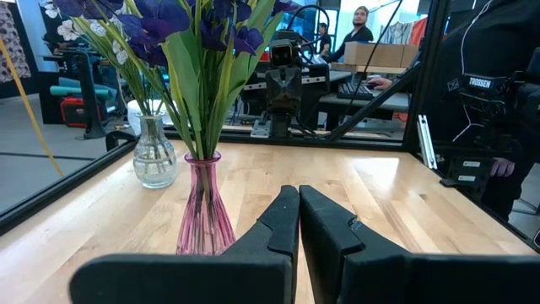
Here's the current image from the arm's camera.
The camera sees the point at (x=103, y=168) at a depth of 56 cm.
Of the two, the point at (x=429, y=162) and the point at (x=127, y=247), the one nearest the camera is the point at (x=127, y=247).
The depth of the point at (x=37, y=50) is 384 cm.
